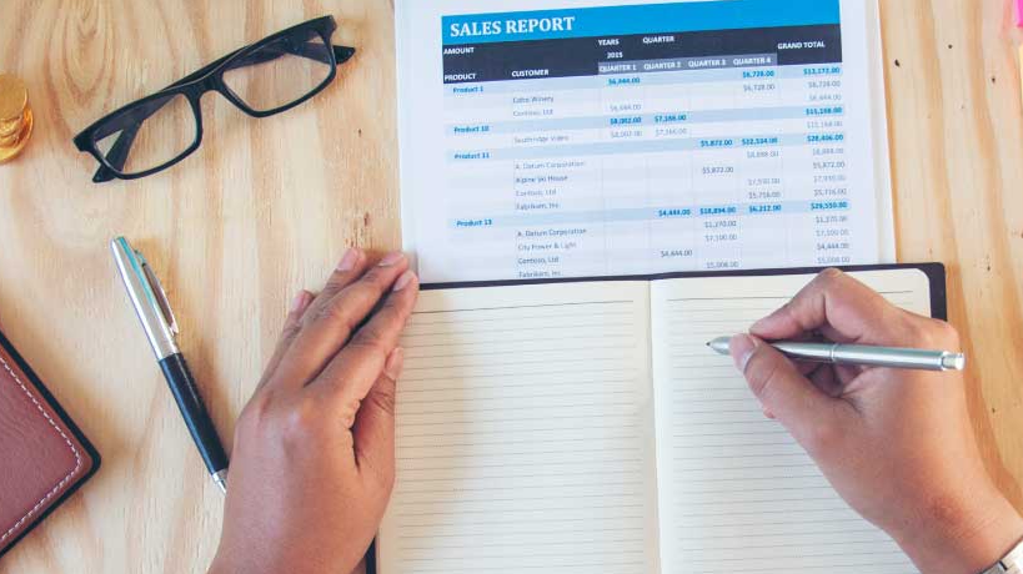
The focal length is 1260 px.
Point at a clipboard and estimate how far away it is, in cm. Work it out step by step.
Pixel: (597, 0)
Endpoints: (399, 116), (882, 75)
Apparent size = √((882 − 399)² + (116 − 75)²) = 485 px
Actual size ≈ 23.7 cm
Distance = focal length × actual size ÷ apparent size = 1260 × 23.7 ÷ 485 = 61.6 cm
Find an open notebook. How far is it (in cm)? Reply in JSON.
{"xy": [623, 501], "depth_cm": 59.4}
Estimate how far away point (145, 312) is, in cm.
60.5
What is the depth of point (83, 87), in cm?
63.5
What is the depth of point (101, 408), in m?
0.620
